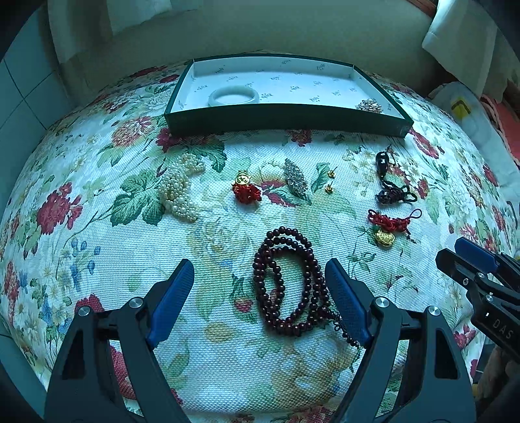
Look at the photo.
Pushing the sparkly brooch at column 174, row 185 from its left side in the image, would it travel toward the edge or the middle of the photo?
the middle
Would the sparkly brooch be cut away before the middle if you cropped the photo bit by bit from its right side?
no
